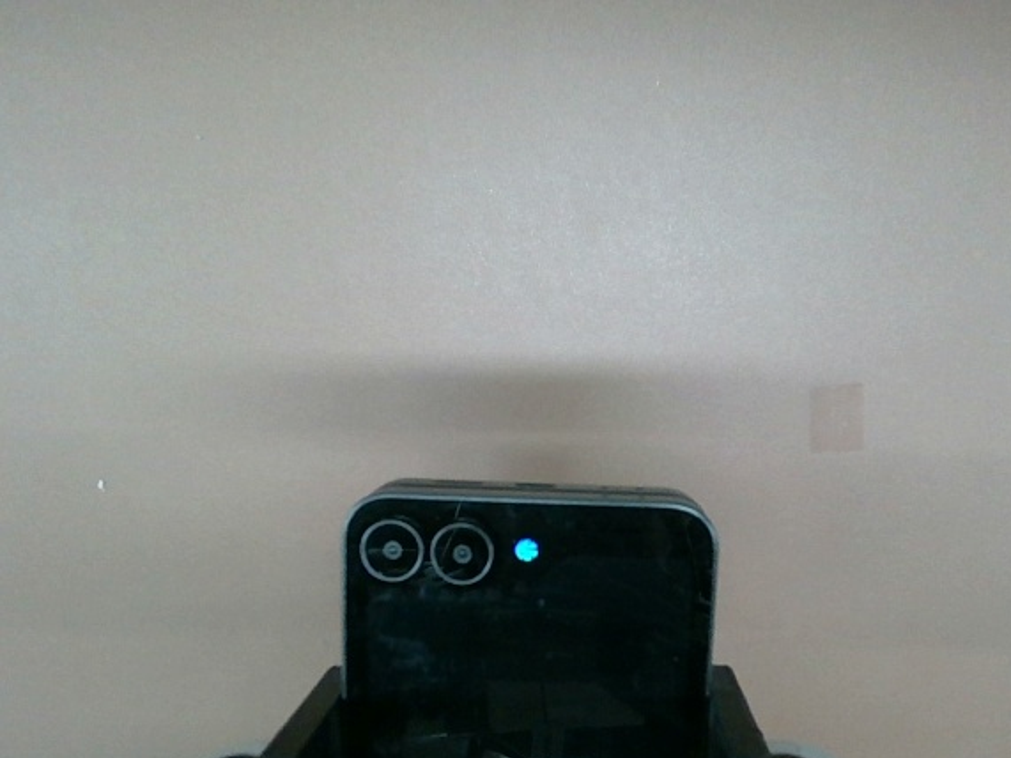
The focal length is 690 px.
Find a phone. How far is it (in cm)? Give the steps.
Pixel: (524, 672)
Endpoints: (344, 665), (709, 665)
Apparent size = 709 - 344 = 365 px
Physical size ≈ 7.3 cm
Distance from the camera = focal length * physical size / apparent size = 690 * 7.3 / 365 = 13.8 cm
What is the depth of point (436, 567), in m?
0.134
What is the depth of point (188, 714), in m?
0.321
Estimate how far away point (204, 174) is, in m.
0.279
